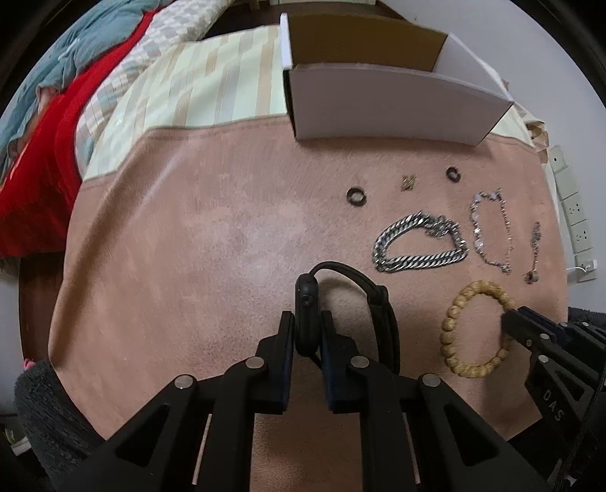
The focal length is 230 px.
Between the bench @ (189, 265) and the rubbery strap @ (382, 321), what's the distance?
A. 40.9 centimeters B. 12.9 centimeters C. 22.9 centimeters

B

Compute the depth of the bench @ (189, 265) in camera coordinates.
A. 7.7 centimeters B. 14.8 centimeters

B

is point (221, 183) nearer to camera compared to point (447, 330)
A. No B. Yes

A

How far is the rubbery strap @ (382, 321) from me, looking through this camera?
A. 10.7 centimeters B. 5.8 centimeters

A

